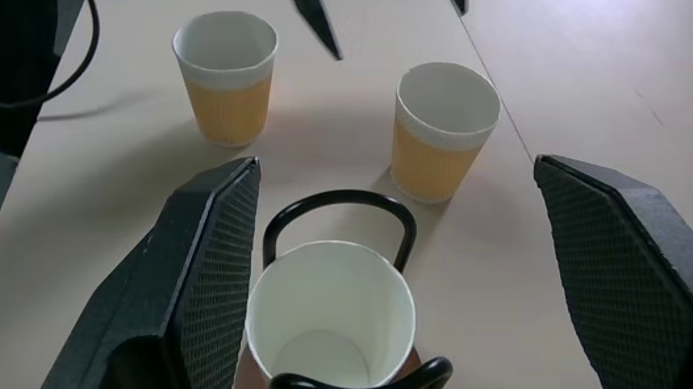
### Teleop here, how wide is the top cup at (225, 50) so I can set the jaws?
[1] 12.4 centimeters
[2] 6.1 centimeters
2

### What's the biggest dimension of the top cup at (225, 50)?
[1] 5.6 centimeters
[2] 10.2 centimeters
2

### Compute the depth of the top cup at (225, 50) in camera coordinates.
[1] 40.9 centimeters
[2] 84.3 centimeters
1

